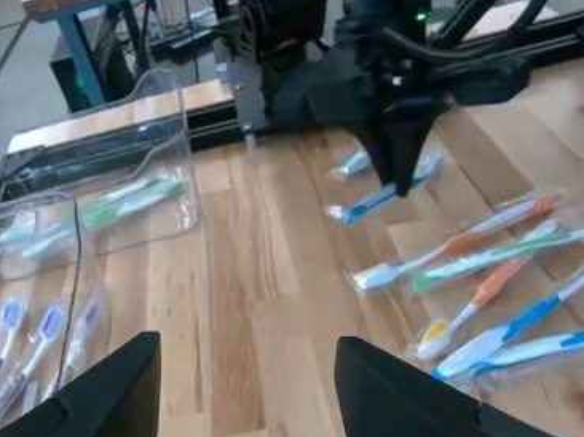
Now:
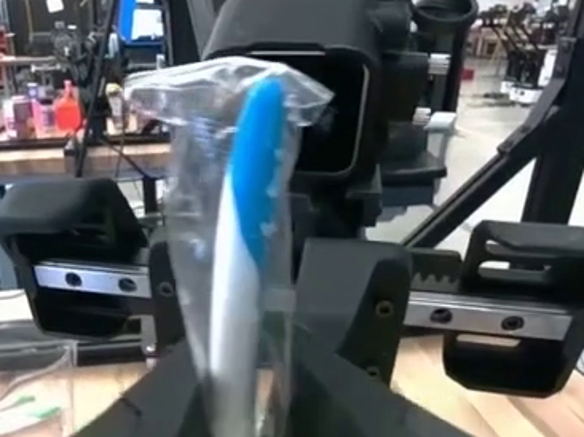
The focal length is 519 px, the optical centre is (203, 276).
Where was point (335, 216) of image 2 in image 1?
moved
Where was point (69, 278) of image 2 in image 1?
moved
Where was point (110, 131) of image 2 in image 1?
out of view
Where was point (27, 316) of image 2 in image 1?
[137, 121]
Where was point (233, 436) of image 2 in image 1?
moved
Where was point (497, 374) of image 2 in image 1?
moved
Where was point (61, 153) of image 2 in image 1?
out of view
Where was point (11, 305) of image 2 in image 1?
[121, 115]
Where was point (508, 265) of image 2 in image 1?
moved
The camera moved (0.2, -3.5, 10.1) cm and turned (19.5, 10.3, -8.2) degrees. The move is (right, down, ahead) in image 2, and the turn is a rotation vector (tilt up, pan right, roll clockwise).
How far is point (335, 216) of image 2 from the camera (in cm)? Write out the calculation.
In image 1: it moved, so can't triangulate
Depth ≈ 17.1 cm
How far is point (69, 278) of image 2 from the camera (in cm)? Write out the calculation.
In image 1: it moved, so can't triangulate
Depth ≈ 18.7 cm
